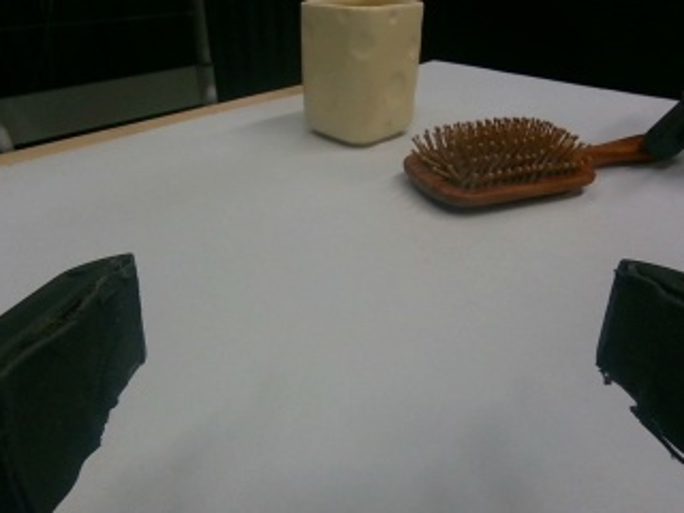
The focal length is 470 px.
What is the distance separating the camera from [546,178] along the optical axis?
320 millimetres

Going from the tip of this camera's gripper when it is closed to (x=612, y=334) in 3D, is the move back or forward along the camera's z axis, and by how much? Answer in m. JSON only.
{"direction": "back", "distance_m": 0.023}

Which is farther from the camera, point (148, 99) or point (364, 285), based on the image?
point (148, 99)

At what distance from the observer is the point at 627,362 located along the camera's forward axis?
87 millimetres

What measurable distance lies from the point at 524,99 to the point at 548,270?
14.06 inches

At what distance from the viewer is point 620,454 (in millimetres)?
165

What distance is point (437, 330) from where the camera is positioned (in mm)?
217

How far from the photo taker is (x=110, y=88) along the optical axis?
1.60 meters

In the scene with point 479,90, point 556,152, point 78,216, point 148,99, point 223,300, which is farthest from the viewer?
point 148,99

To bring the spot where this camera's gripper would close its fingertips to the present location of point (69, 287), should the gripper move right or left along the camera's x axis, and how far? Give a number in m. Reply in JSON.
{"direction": "left", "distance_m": 0.050}

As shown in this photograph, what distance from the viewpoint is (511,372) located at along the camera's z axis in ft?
0.64

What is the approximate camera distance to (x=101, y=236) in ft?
0.93

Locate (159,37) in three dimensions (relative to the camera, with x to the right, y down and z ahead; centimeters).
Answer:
(-70.8, -84.8, 176.5)

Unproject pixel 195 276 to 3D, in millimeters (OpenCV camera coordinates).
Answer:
(-79, 11, 249)

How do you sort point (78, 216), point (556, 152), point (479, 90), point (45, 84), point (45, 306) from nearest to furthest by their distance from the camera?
point (45, 306) < point (78, 216) < point (556, 152) < point (479, 90) < point (45, 84)

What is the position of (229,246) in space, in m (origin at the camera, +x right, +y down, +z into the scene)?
(-0.067, -0.006, 0.275)

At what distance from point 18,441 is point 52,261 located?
0.24 meters

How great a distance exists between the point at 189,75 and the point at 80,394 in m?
1.92

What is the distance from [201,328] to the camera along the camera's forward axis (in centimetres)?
21.6

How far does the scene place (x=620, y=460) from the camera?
0.16m

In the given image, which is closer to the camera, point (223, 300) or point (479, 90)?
point (223, 300)

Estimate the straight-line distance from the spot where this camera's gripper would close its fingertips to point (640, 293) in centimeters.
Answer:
5.6

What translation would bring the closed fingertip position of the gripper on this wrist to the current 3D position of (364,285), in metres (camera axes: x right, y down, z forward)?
(0.006, 0.008, 0.131)

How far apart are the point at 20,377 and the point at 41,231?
27.6 cm

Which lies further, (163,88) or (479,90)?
(163,88)

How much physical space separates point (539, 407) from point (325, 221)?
169 millimetres

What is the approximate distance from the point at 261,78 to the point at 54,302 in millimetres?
2385
